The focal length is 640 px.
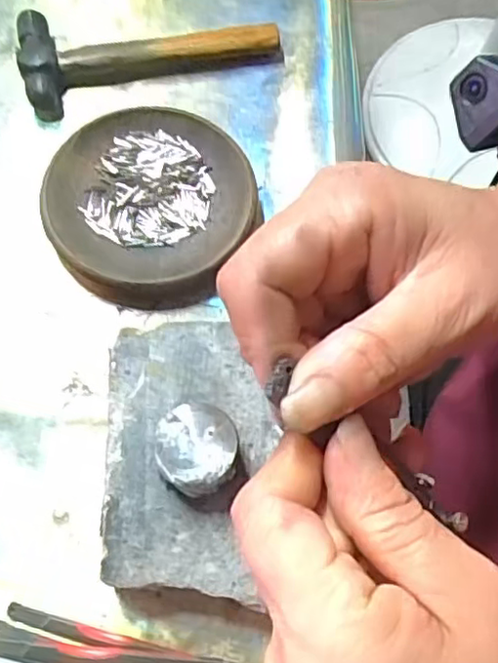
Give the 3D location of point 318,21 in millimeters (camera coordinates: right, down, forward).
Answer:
(44, -194, 409)

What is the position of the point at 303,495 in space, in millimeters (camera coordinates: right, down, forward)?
(14, 44, 167)

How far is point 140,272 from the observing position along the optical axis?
1.107ft

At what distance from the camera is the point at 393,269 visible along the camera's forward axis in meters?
0.18

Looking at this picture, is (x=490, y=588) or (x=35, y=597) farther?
(x=35, y=597)

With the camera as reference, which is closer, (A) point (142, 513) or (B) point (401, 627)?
(B) point (401, 627)

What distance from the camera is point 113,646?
27.4 cm

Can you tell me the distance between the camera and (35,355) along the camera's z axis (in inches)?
12.96

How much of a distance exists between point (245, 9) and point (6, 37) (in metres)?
0.15

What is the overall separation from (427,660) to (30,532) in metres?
0.21

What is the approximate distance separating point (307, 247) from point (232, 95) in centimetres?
25.5

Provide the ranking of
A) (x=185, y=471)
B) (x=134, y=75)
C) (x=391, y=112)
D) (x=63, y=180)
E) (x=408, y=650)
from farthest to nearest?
(x=391, y=112)
(x=134, y=75)
(x=63, y=180)
(x=185, y=471)
(x=408, y=650)

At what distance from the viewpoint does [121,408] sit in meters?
0.28

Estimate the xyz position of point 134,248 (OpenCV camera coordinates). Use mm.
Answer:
(-62, -45, 347)

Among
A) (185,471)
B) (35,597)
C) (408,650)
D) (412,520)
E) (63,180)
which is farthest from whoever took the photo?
(63,180)

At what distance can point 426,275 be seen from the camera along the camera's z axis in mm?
181

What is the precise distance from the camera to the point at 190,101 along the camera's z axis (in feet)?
1.29

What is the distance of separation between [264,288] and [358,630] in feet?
0.29

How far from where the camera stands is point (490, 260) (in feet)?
0.60

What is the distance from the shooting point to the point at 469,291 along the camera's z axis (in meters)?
0.18

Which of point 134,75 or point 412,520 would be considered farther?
point 134,75

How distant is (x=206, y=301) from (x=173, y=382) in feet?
0.23

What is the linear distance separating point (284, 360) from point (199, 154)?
0.22 meters
